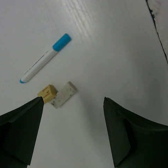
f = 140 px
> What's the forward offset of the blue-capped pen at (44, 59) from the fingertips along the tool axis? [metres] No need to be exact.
That'd be 0.10 m.
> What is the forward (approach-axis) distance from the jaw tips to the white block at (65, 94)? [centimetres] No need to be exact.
The white block at (65, 94): 6 cm.
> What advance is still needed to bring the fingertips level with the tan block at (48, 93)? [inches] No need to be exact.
2 in or so.
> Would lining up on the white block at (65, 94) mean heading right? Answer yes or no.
No.
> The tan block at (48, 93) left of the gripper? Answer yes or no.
Yes.
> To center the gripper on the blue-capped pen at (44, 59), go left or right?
I'm going with left.
